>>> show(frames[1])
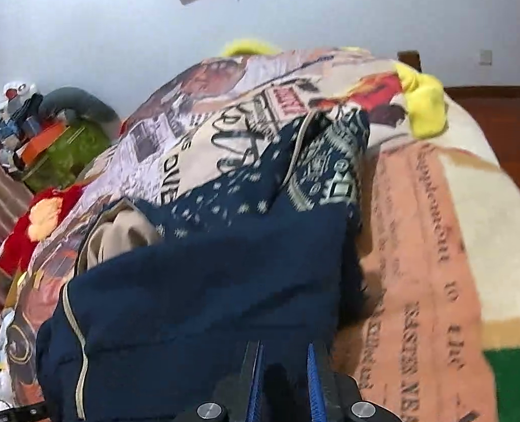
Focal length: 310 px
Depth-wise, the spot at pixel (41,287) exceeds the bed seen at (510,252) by 0.27 m.
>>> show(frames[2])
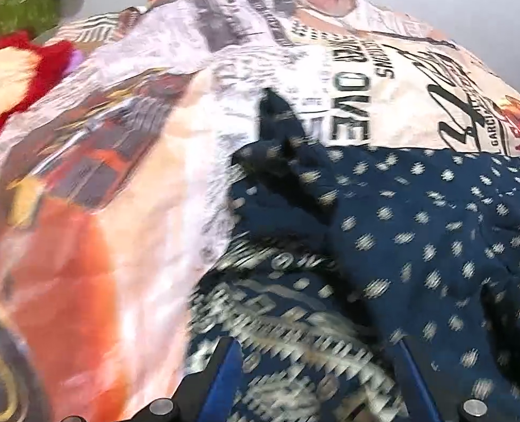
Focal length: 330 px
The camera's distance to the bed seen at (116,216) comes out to 0.25 m.
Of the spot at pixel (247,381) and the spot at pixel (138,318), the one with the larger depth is the spot at pixel (138,318).
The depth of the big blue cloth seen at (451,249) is 0.20 m.
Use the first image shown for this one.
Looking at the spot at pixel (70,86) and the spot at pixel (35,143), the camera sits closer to the spot at pixel (35,143).
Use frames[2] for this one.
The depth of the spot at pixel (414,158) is 0.27 m.
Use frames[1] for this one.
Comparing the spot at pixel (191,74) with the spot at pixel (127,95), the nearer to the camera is the spot at pixel (191,74).
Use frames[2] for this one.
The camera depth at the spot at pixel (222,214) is 0.30 m.
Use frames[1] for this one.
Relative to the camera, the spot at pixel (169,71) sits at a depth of 1.58 m.
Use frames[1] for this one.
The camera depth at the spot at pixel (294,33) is 1.39 m.
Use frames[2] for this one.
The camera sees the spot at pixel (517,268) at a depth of 0.19 m.
